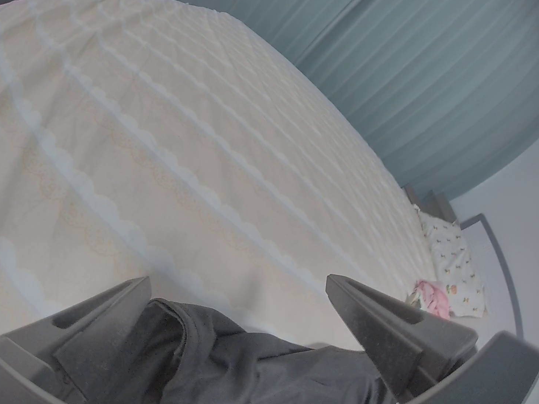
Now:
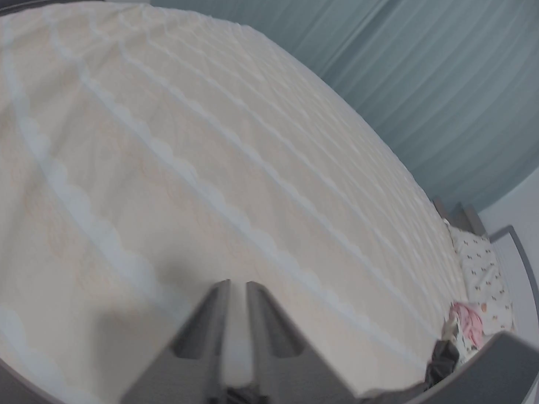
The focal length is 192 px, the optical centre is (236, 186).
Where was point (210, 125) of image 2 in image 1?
[171, 104]
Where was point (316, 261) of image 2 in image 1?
[257, 216]
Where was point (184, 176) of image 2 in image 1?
[145, 143]
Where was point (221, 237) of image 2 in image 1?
[172, 188]
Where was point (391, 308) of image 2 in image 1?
[339, 270]
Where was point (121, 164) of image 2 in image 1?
[96, 133]
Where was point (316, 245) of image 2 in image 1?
[258, 204]
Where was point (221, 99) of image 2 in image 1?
[184, 83]
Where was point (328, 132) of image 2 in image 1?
[289, 115]
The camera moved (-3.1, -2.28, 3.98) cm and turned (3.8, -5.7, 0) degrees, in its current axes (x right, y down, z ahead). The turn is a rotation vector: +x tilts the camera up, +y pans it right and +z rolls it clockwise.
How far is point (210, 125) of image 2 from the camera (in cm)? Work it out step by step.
In image 1: (171, 104)
Lens distortion: too large to triangulate
Depth by eye ~ 19.9 cm
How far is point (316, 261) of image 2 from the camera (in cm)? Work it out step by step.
In image 1: (257, 216)
Lens distortion: too large to triangulate
Depth by eye ~ 16.4 cm
